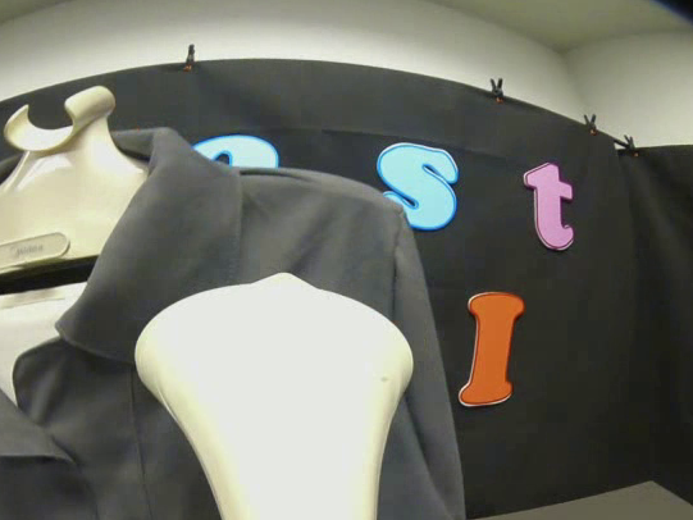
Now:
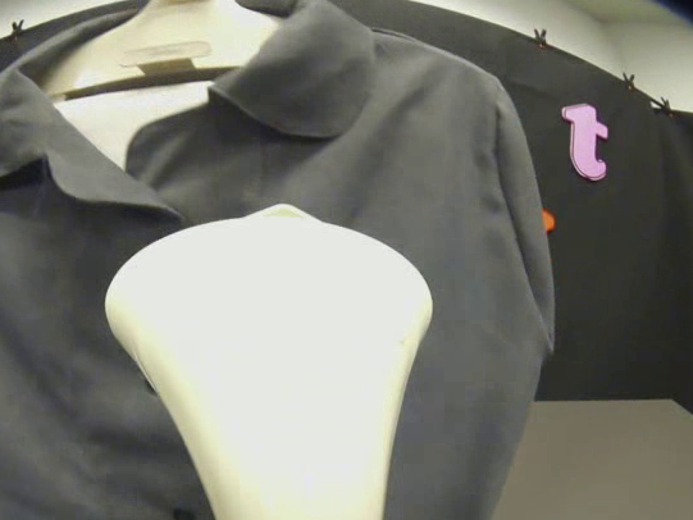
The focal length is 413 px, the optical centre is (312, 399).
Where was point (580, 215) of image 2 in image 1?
[549, 292]
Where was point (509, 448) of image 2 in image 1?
out of view
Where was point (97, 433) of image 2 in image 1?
out of view
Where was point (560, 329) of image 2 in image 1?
[538, 415]
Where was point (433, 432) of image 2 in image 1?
out of view
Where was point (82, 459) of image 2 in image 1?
out of view
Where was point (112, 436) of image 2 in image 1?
out of view
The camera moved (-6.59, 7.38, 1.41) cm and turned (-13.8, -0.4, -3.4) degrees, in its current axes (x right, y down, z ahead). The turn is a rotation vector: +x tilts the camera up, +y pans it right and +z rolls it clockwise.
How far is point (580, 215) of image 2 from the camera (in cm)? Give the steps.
Match in image 1: (549, 292)
Lens distortion: too large to triangulate
Depth by eye: about 89.1 cm
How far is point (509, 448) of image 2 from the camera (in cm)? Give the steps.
Match in image 1: out of view, so can't triangulate
Depth by eye: about 27.6 cm
